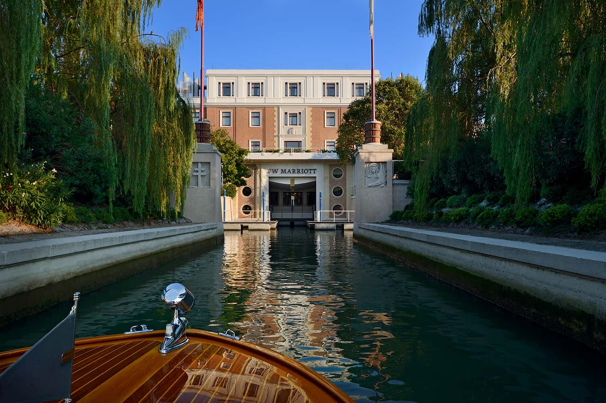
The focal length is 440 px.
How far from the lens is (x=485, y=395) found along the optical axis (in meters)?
3.34

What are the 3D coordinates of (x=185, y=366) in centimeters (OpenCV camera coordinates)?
(-59, 83, 218)

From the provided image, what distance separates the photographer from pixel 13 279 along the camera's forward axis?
5102mm

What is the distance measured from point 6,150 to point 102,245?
210cm

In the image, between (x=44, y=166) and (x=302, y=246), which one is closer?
(x=44, y=166)

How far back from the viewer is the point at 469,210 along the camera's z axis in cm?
1329

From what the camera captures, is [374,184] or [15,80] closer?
[15,80]

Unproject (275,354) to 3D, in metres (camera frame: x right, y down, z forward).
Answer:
(-0.16, 0.88, 2.51)

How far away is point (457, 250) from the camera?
7785 millimetres

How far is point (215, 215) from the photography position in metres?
20.9

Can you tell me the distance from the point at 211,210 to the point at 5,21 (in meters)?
14.7

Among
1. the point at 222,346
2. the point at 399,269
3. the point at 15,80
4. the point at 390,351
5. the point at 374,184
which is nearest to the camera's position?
the point at 222,346

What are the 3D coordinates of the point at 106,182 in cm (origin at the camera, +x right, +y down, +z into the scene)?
(-618, -59, 1374)

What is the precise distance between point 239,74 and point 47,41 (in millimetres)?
33063

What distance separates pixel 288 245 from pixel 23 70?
11471mm

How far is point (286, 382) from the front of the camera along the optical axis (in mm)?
2102

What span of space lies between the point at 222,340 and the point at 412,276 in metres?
7.02

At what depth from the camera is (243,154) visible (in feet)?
116

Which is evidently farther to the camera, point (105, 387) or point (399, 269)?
point (399, 269)

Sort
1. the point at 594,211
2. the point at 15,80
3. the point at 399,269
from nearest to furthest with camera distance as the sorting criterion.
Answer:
the point at 15,80, the point at 594,211, the point at 399,269

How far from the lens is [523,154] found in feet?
23.3

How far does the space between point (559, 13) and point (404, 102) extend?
85.1ft

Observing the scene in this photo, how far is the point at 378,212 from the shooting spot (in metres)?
20.1
